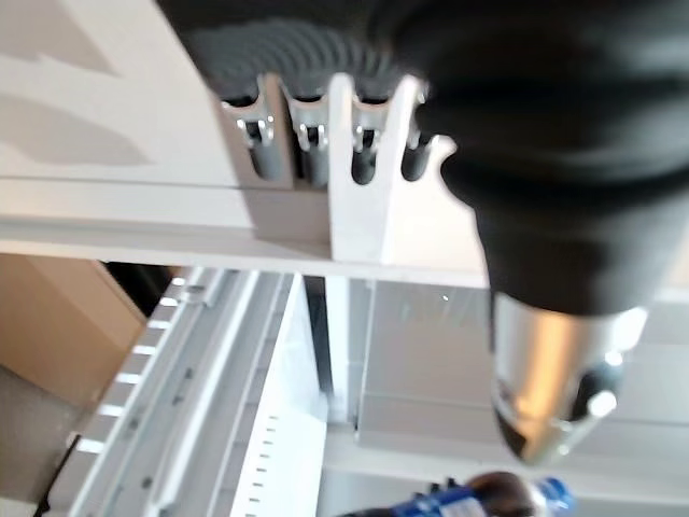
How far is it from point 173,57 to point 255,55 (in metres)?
0.162

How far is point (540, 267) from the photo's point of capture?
6.6 centimetres

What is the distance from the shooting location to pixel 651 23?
3.9 cm

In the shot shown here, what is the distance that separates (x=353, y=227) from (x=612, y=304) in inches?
6.84

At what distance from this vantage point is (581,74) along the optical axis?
0.144ft

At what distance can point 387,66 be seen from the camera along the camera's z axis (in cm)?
6.6

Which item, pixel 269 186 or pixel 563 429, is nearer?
pixel 563 429

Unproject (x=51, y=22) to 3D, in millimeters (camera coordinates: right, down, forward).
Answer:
(-163, -139, 180)

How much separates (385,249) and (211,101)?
0.476 ft

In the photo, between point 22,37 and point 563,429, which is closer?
point 563,429

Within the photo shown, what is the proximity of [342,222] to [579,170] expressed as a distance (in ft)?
0.585

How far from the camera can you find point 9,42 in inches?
7.41

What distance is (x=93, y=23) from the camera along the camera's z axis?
18.0 cm

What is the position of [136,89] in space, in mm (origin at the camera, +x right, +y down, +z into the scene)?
(-129, -113, 204)

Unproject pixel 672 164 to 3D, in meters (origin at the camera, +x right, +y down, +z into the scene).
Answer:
(0.048, -0.017, 0.050)

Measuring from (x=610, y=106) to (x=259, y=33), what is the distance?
60 mm

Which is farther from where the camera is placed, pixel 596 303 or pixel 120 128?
pixel 120 128

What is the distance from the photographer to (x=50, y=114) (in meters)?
0.219

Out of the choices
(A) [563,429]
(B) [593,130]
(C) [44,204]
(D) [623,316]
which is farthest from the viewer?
(C) [44,204]

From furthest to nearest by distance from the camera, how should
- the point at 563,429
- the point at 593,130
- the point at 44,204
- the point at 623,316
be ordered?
the point at 44,204 → the point at 563,429 → the point at 623,316 → the point at 593,130

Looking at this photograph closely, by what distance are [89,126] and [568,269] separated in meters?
0.284

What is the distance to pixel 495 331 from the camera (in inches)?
3.58

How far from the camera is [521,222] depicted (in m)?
0.060
